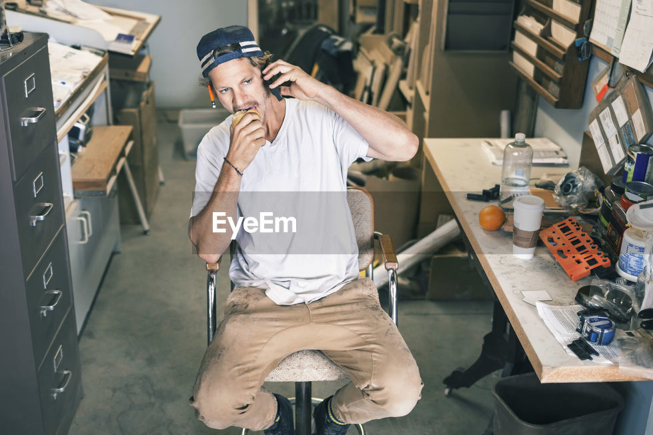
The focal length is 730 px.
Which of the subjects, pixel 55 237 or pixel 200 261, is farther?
pixel 200 261

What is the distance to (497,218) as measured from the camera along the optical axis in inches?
86.0

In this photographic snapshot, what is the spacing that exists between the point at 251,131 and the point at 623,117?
120cm

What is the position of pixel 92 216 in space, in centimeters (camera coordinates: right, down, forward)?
(-102, 0, 315)

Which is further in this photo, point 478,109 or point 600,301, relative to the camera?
point 478,109

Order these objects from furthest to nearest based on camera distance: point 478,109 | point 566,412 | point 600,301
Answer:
1. point 478,109
2. point 566,412
3. point 600,301

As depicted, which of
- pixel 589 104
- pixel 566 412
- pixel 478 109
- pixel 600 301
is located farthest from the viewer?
pixel 478 109

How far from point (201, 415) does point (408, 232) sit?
182cm

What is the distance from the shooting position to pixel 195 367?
2.78m

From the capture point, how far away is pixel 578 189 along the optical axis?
2.34 metres

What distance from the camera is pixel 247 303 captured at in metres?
2.03

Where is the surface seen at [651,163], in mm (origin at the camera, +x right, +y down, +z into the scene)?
(965, -159, 2164)

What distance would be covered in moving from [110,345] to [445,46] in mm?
1962

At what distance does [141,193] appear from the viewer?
396 cm

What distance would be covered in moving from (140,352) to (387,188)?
1.36 m

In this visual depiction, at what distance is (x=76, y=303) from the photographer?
2.87 metres

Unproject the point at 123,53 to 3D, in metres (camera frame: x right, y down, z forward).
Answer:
(-1.11, -0.89, 3.96)

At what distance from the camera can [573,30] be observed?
2524mm

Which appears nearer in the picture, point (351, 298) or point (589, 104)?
point (351, 298)

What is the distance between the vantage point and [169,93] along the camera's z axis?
599 centimetres

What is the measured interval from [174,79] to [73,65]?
2840 mm

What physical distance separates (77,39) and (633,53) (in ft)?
8.51

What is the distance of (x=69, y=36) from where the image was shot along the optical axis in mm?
3577
